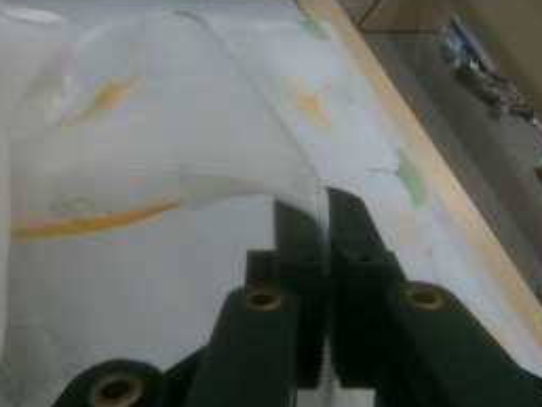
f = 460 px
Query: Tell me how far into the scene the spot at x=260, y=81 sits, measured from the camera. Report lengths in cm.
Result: 35.9 centimeters.
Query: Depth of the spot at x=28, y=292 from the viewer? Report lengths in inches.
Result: 8.4 inches.
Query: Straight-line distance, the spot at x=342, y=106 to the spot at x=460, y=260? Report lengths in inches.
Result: 6.3 inches.
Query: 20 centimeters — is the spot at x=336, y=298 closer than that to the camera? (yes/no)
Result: Yes.
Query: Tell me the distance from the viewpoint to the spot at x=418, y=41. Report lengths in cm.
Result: 177.7 centimeters.
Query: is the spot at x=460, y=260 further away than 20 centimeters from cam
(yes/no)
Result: Yes.
